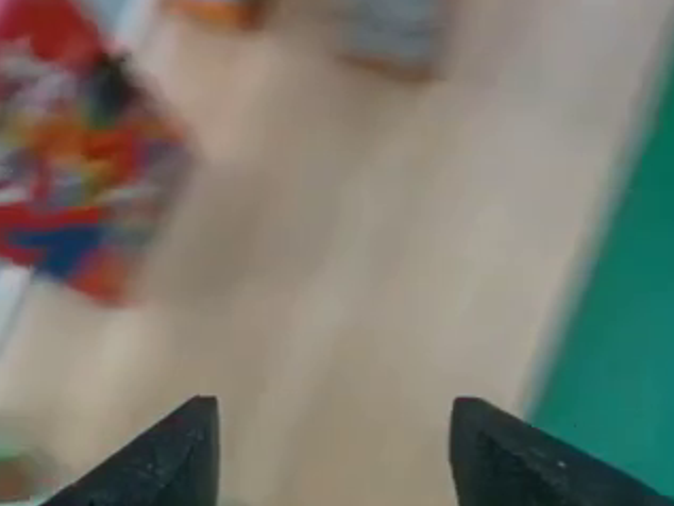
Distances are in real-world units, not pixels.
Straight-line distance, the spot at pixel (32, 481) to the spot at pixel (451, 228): 17.7 centimeters.
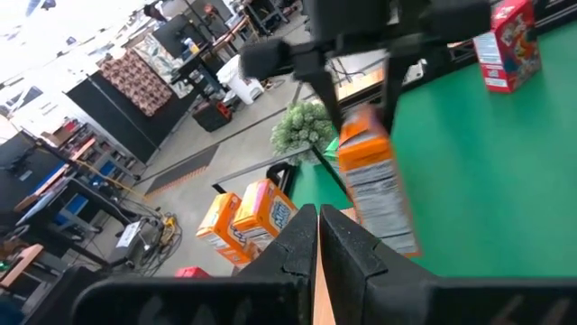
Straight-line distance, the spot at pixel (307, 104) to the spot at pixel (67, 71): 559.4 centimeters.
